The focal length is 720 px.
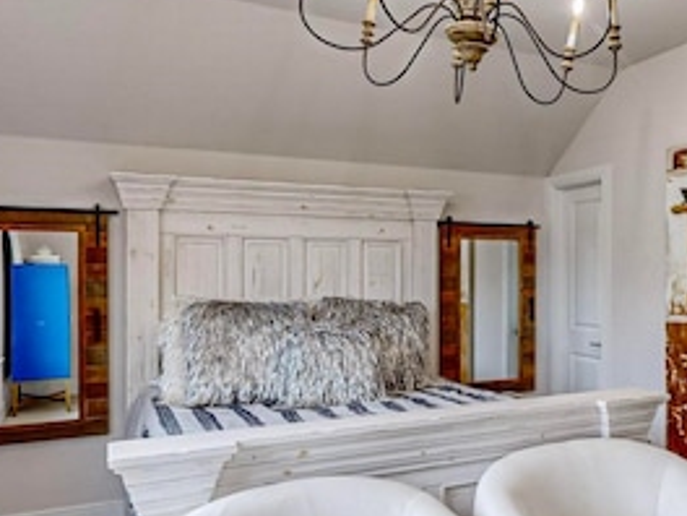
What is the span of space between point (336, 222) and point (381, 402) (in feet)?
4.39

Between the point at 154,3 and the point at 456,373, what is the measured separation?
272 cm

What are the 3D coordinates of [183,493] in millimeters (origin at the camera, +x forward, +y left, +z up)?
(2071, 410, -640)

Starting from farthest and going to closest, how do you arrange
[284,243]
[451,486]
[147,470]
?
[284,243], [451,486], [147,470]

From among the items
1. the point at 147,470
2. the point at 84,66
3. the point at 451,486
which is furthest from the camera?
the point at 84,66

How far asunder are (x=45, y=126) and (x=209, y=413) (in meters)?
1.70

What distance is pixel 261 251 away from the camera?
4.31 meters

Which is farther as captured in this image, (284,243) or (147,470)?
(284,243)

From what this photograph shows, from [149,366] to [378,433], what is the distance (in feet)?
7.03

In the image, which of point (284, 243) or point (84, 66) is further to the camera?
point (284, 243)

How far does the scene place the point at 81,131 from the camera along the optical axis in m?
4.03

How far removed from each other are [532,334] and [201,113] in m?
2.53

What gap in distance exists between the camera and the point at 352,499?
2.00 meters

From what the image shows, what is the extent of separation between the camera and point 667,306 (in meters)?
3.63

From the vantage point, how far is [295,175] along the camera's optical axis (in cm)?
446

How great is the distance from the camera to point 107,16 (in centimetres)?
347

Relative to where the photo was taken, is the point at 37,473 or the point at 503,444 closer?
the point at 503,444

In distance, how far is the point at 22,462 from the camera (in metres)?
4.01

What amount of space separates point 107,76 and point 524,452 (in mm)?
2692

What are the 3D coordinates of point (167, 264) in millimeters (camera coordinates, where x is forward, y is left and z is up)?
(4154, 897, -38)

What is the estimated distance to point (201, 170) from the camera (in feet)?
14.1

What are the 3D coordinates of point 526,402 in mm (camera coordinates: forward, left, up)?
(2564, -683, -531)

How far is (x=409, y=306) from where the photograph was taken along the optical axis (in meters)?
4.08
